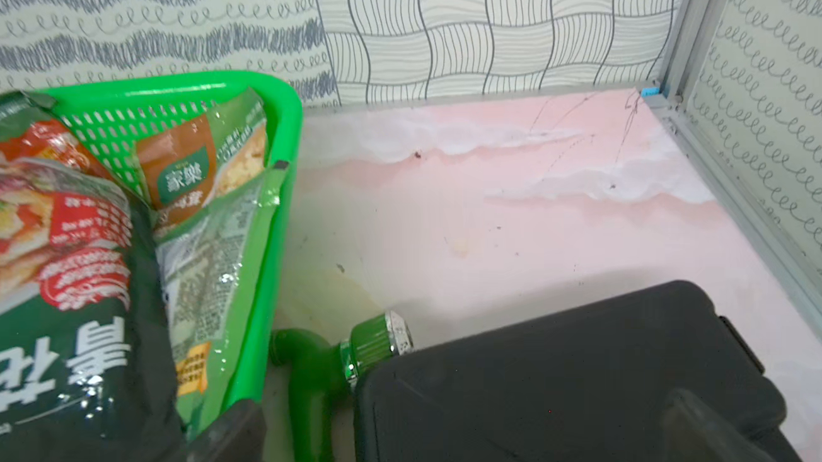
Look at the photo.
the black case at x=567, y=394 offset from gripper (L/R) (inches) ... right by 1.9
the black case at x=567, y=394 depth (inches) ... 7.3
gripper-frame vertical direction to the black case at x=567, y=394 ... down
